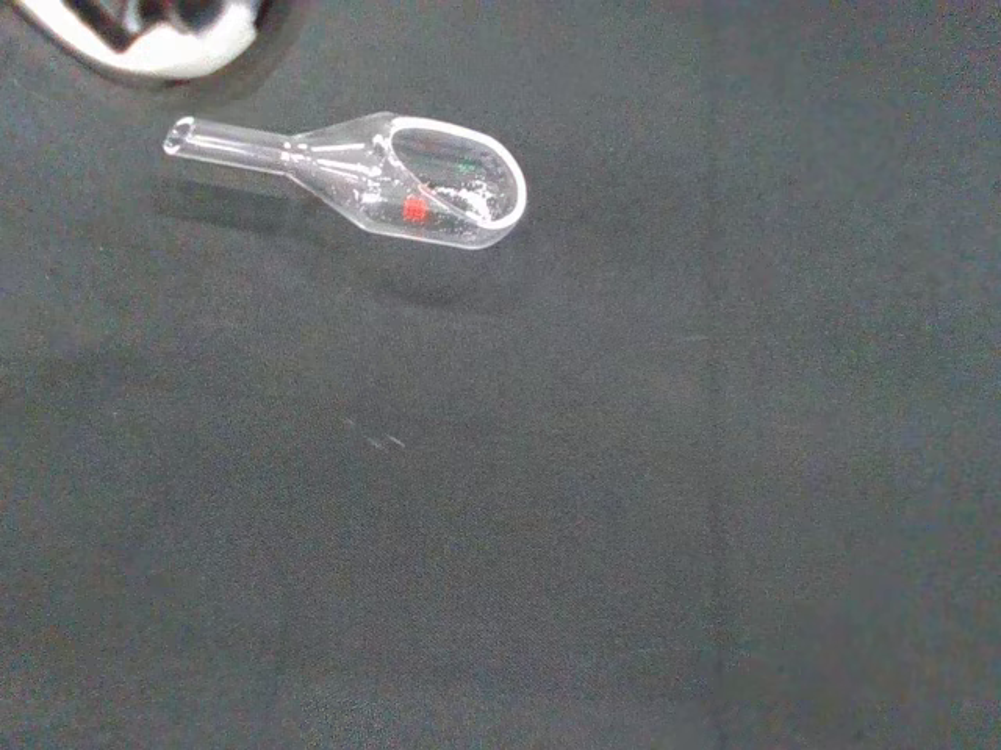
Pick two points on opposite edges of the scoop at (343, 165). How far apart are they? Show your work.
True span ≈ 10.8 cm
Edges: (168, 136), (524, 197)
Apparent span = sqrt((524 - 168)^2 + (197 - 136)^2) = 361 px
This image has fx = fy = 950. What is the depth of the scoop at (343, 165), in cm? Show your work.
Depth = focal length * true span / apparent span = 950 * 10.8 / 361 = 28.4 cm
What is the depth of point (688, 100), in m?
0.35
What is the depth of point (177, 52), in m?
0.31
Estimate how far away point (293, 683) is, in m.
0.24
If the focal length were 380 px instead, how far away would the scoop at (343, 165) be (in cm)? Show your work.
Depth = focal length * true span / apparent span = 380 * 10.8 / 361 = 11.4 cm
